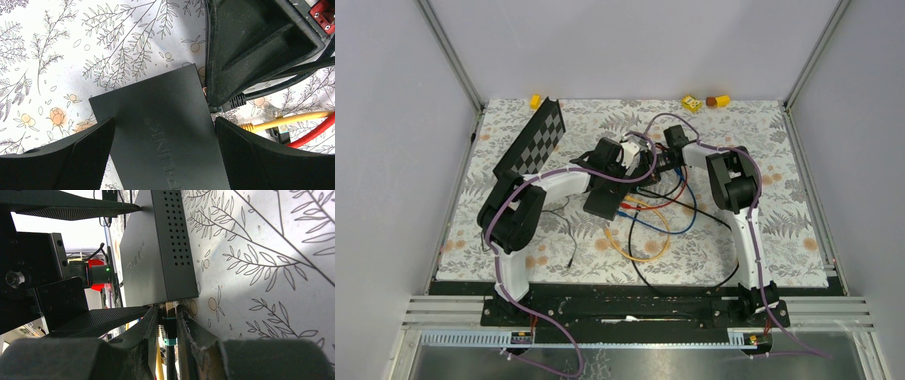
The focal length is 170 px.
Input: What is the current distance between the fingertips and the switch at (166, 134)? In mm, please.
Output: 15 mm
